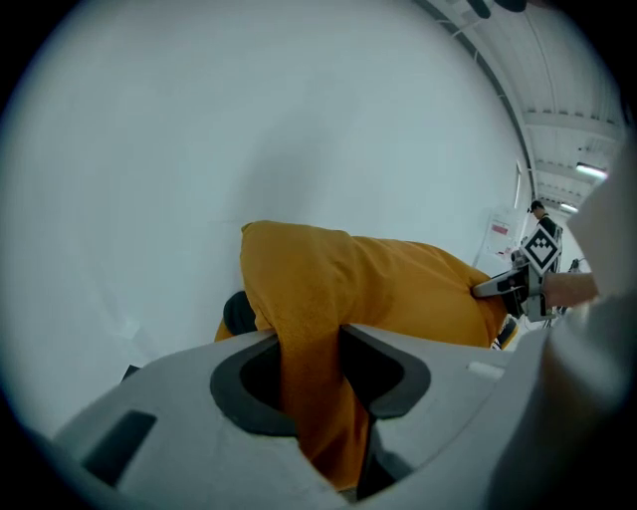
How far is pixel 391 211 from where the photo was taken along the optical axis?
62.6cm

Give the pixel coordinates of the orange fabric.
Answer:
(316,370)

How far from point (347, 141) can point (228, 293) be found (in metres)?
0.75

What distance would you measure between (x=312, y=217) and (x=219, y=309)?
0.56m

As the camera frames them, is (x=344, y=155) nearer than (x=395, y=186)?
Yes

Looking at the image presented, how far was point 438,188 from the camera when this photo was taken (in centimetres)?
65.7

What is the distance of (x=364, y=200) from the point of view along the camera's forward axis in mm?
577

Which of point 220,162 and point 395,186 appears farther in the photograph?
point 395,186

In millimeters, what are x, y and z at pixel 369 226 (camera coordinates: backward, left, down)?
(-624, -221, -114)

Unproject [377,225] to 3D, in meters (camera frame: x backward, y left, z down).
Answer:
(-0.632, -0.261, -0.121)

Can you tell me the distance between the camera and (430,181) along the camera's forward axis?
62.9cm

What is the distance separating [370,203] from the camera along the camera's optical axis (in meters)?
0.59

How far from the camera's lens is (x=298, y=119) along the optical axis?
411 millimetres

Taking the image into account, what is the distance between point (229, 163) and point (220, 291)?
0.48 m

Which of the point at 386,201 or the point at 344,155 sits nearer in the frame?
the point at 344,155

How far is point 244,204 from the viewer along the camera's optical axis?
1.537 ft

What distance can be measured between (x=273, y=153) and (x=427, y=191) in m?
0.74

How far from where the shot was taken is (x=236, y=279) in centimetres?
54.0
